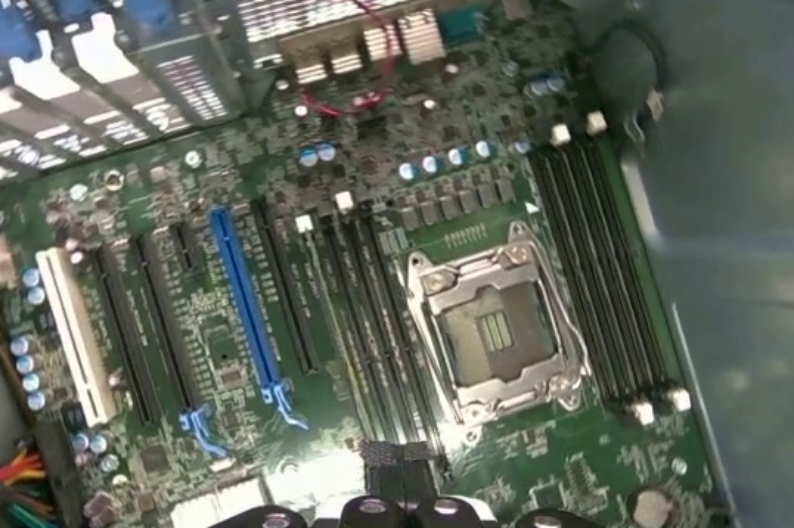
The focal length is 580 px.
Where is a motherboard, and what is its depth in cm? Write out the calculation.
Pixel: (285, 286)
Opposite edges: (60, 428), (643, 248)
Span in the image = sqrt((643 - 60)^2 + (428 - 248)^2) = 610 px
Actual span: about 31.1 cm
Distance from the camera = focal length * actual span / span in the image = 580 * 31.1 / 610 = 29.6 cm
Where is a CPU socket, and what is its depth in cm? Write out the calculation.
Pixel: (489, 308)
Opposite edges: (472, 255), (524, 405)
Span in the image = sqrt((524 - 472)^2 + (405 - 255)^2) = 159 px
Actual span: about 8.2 cm
Distance from the camera = focal length * actual span / span in the image = 580 * 8.2 / 159 = 29.9 cm
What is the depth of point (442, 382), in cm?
29.7
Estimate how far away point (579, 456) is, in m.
0.305
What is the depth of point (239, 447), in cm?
29.1
